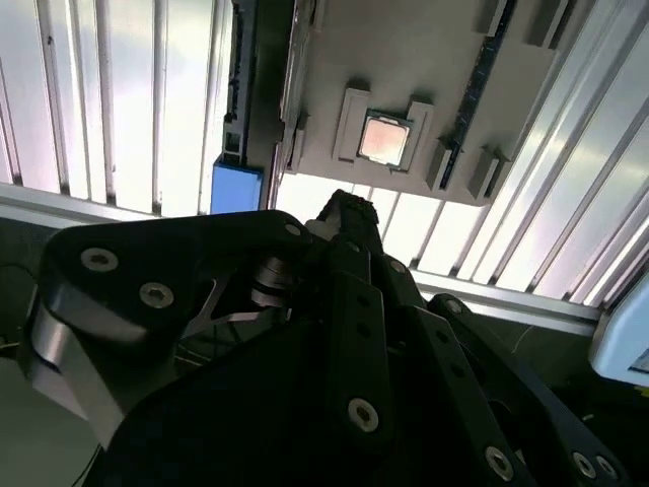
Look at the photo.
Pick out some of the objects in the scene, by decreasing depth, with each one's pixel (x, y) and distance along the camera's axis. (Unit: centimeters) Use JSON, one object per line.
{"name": "white plastic device", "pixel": [620, 345], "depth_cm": 38.0}
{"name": "silver CPU chip", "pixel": [383, 141], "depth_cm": 30.1}

